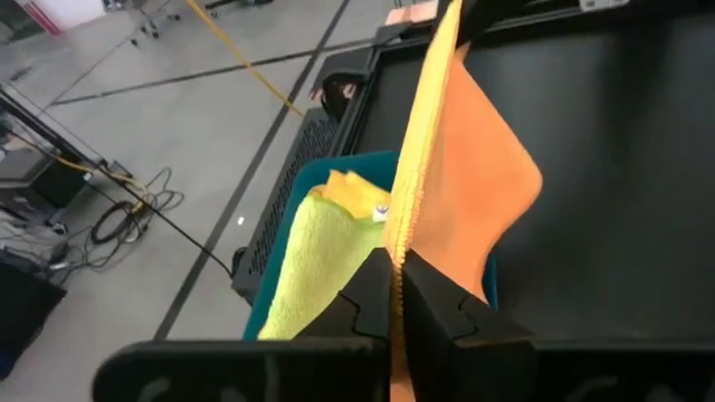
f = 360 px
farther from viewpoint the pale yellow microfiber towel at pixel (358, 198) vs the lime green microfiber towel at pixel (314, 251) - The pale yellow microfiber towel.
